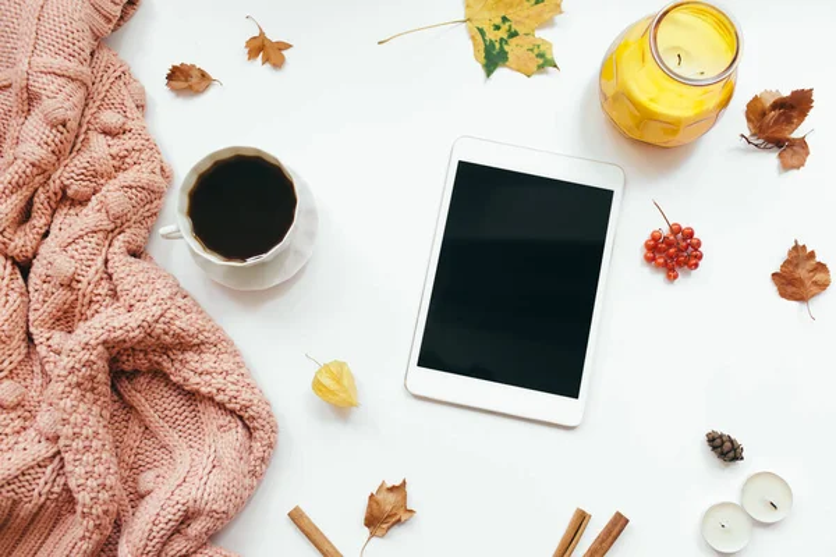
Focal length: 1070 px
Jaw opening for the white ceramic coffee cup at (187, 223), in centimetres?
8.3 cm.
How long is the white tablet at (517, 283) in reality, in centimetres?
20.0 cm.
Set the gripper width for the white tea light candle at (767, 497): how wide is it, in centimetres?
3.9 cm.
Estimate the white tablet at (517, 283)'s real width, not how big it looks in the image. In centimetres, please.
13.1 cm.
I'm wondering how far the white tea light candle at (767, 497) is from the white tablet at (517, 283). In centimetres, please.
24.8 cm.
